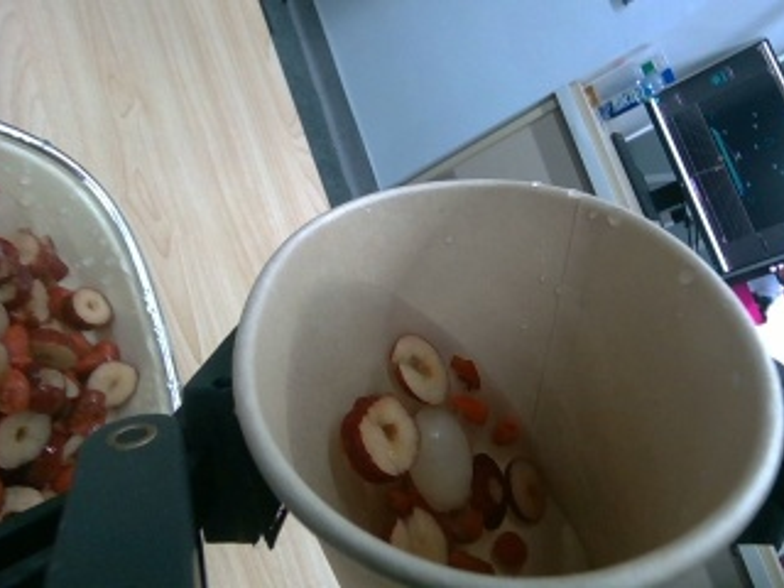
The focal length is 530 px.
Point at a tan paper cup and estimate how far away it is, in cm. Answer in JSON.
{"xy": [545, 287], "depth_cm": 11.1}
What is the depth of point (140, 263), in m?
0.174
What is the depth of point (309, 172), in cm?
49.5
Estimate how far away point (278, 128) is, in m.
0.480
